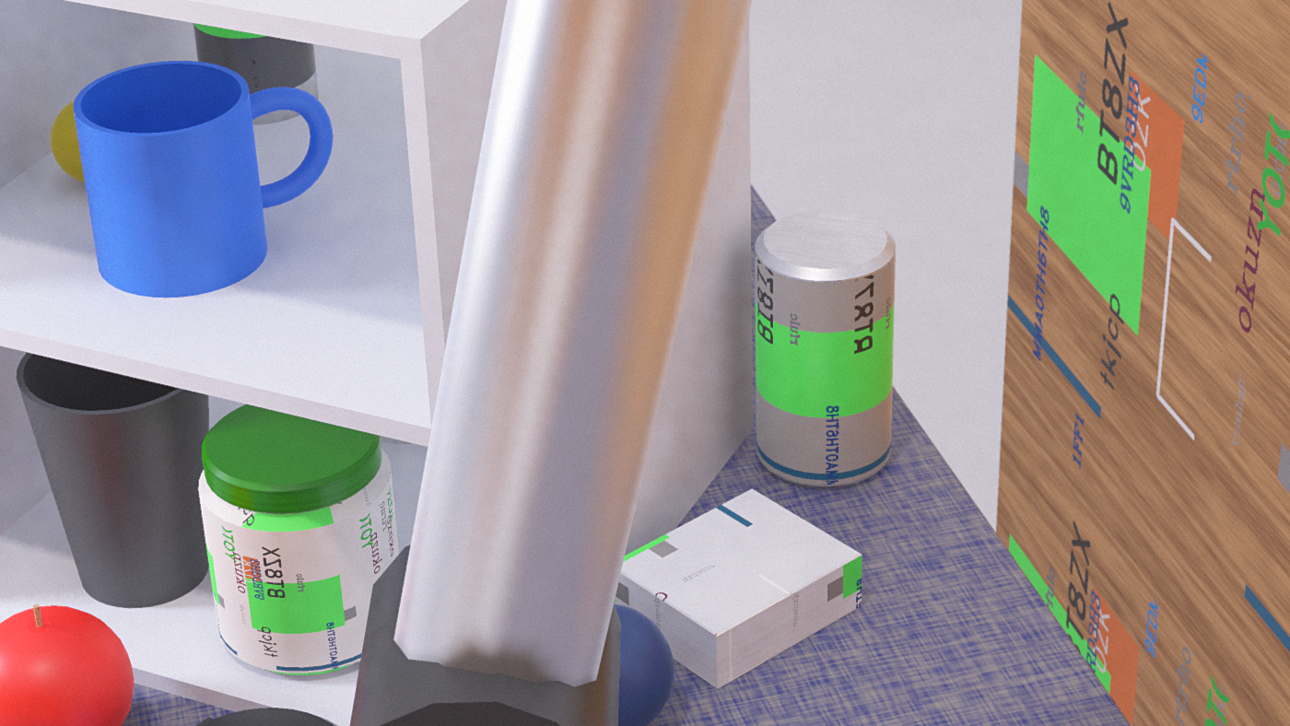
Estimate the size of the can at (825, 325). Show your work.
Physical size ≈ 13.3 cm
Edges: (825, 210), (825, 487)
Apparent size = 487 - 210 = 277 px
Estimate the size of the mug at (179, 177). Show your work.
Physical size ≈ 10.8 cm
Edges: (87, 192), (330, 154)
Apparent size = √((330 - 87)² + (192 - 154)²) = 246 px
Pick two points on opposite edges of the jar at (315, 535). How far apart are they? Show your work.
Physical size ≈ 8.1 cm
Edges: (207, 546), (396, 528)
Apparent size = √((396 - 207)² + (546 - 528)²) = 190 px
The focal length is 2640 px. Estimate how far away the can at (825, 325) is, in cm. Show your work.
Depth = focal length · physical size / apparent size = 2640 · 13.3 / 277 = 126.8 cm
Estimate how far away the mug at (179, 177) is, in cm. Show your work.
Depth = focal length · physical size / apparent size = 2640 · 10.8 / 246 = 115.9 cm
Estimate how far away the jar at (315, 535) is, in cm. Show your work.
Depth = focal length · physical size / apparent size = 2640 · 8.1 / 190 = 112.5 cm
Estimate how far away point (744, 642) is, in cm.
114.9
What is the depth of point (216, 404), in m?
1.345
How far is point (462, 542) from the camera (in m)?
0.787
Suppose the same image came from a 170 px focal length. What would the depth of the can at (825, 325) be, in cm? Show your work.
Depth = focal length · physical size / apparent size = 170 · 13.3 / 277 = 8.2 cm
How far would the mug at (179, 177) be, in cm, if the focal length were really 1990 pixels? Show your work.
Depth = focal length · physical size / apparent size = 1990 · 10.8 / 246 = 87.4 cm
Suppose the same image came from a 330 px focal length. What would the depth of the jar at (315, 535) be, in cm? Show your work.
Depth = focal length · physical size / apparent size = 330 · 8.1 / 190 = 14.1 cm
